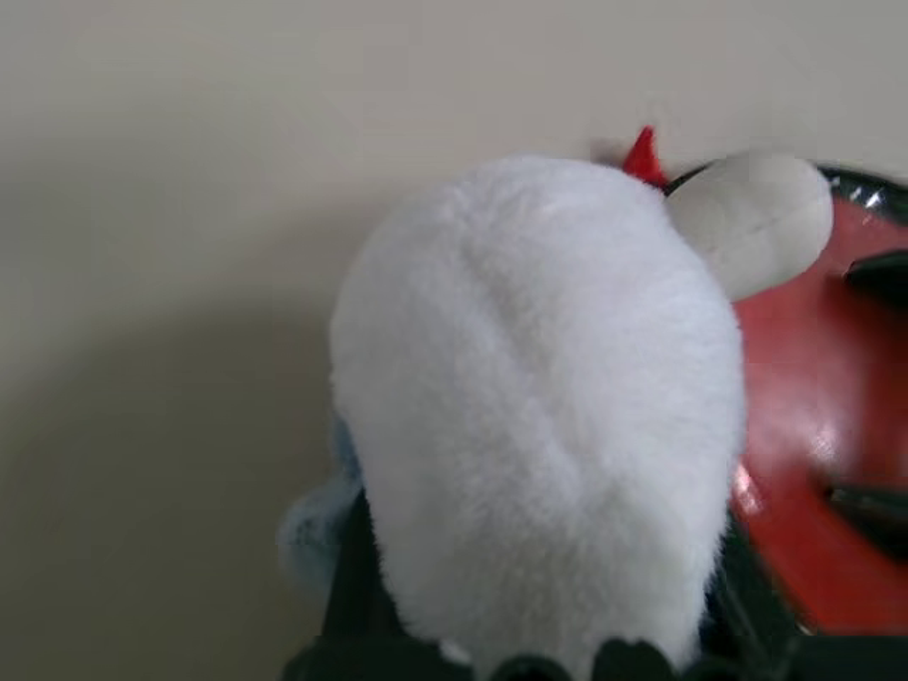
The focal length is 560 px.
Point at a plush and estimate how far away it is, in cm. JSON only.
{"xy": [536, 365], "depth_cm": 6.2}
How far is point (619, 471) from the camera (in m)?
0.059
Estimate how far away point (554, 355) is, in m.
0.062
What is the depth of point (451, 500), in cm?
6.0
